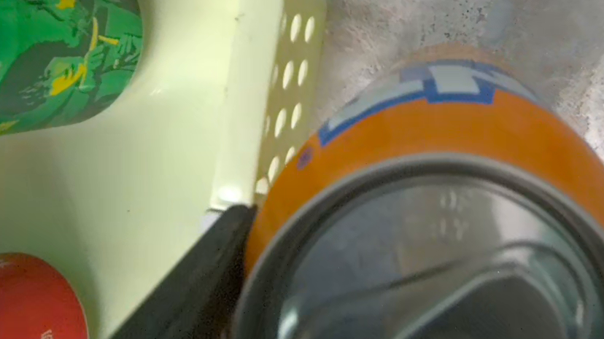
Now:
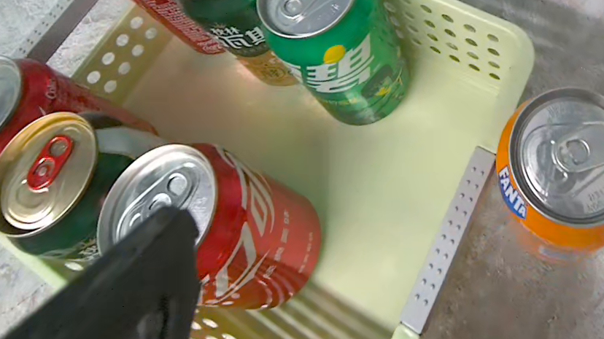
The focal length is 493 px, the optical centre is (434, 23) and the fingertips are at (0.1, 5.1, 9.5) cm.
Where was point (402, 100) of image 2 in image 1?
[138, 61]
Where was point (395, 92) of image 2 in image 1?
[105, 64]
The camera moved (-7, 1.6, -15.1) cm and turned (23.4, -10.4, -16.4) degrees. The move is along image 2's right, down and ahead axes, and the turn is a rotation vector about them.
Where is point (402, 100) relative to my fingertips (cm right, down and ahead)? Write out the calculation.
In image 1: (138, 61)
Lens distortion: small
Corrected for the turn = (138, 61) rotated by (-23.4, 10.4, 16.4) degrees = (203, 189)
Parallax in x = 203 − 402 = -199 px
Pixels from centre = 203 − 434 = -231 px
Depth = (focal length × move right − pixels from centre × move ahead) / parallax = (493 × (-7) − (-231) × (-15.1)) / (-199) = (-3451 − 3488.1) / (-199) = -6939.1 / (-199) = 34.9 cm
Right of the camera ≈ -2.3 cm
Down from the camera ≈ 5.1 cm
From the fingertips = (right, down, depth) − fingertips = (-2.3, 5.1, 34.9) − (0.1, 5.1, 9.5) = (-2.4, 0.0, 25.4) cm
Between the fingers? no
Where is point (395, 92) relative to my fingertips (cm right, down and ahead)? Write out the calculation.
In image 1: (105, 64)
Lens distortion: small
Corrected for the turn = (105, 64) rotated by (-23.4, 10.4, 16.4) degrees = (175, 182)
Parallax in x = 175 − 395 = -220 px
Pixels from centre = 175 − 434 = -259 px
Depth = (focal length × move right − pixels from centre × move ahead) / parallax = (493 × (-7) − (-259) × (-15.1)) / (-220) = (-3451 − 3910.9) / (-220) = -7361.9 / (-220) = 33.5 cm
Right of the camera ≈ -2.7 cm
Down from the camera ≈ 4.4 cm
From the fingertips = (right, down, depth) − fingertips = (-2.7, 4.4, 33.5) − (0.1, 5.1, 9.5) = (-2.8, -0.7, 24.0) cm
Between the fingers? no
